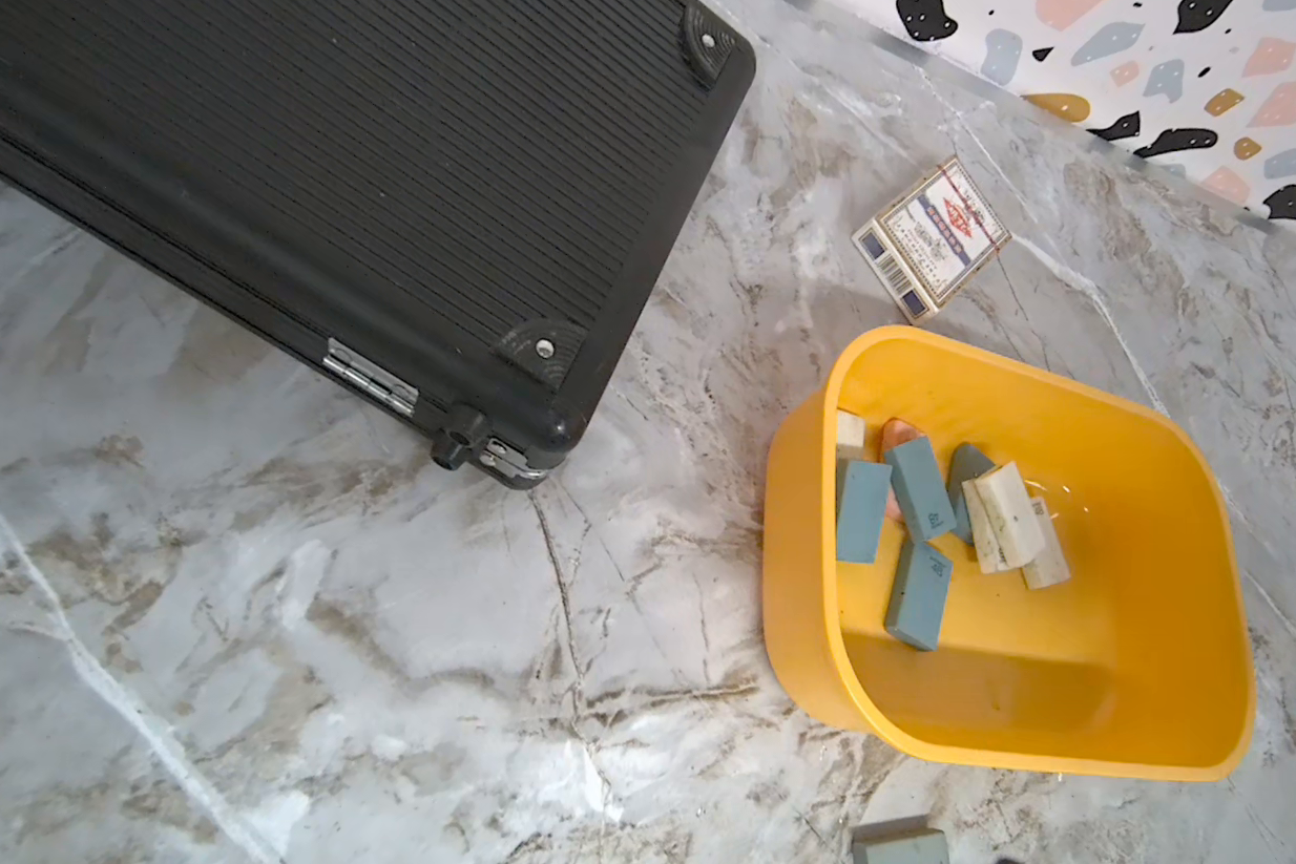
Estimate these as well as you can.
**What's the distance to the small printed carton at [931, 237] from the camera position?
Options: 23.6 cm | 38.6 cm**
38.6 cm

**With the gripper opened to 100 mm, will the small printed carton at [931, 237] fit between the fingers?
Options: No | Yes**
Yes

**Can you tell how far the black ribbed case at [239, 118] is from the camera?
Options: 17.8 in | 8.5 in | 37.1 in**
8.5 in

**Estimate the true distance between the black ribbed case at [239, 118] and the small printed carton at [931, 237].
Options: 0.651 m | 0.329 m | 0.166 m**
0.329 m

